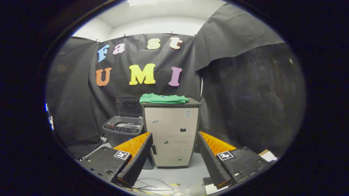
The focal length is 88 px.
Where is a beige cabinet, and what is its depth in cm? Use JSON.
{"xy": [171, 136], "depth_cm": 58.1}
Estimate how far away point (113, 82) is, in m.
0.970
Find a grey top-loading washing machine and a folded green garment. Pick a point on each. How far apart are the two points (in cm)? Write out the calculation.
Grey top-loading washing machine: pixel (123, 128), depth ≈ 58.5 cm
Folded green garment: pixel (163, 98), depth ≈ 57.5 cm
Gap in the image plane ≈ 45.1 cm
Depth gap = 58.5 − 57.5 = 1.0 cm
Total distance = √(gap in the image plane² + depth gap²) = √(45.1² + 1.0²) = 45.1 cm
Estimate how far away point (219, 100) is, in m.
0.870
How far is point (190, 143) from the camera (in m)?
0.607
